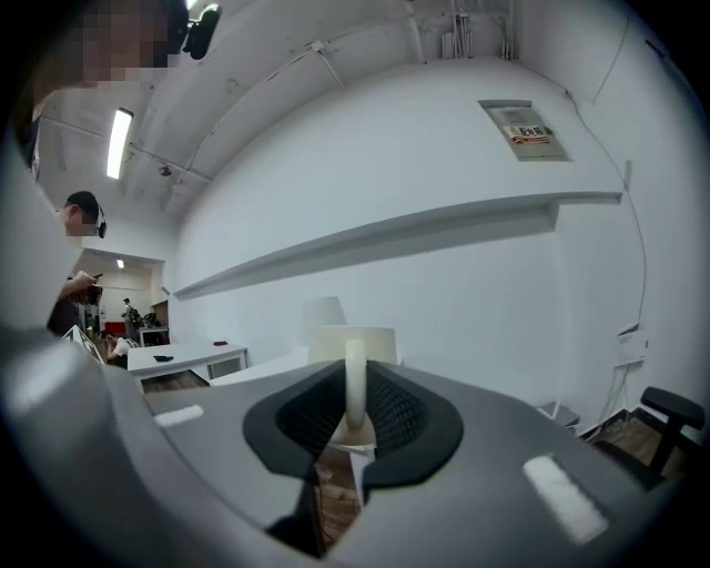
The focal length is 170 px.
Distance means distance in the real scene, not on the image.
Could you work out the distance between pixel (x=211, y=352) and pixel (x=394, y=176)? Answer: 187.7 cm.
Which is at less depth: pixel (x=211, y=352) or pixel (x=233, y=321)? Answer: Pixel (x=211, y=352).
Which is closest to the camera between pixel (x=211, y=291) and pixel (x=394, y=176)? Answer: Pixel (x=394, y=176).
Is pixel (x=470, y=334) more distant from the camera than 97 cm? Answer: No.
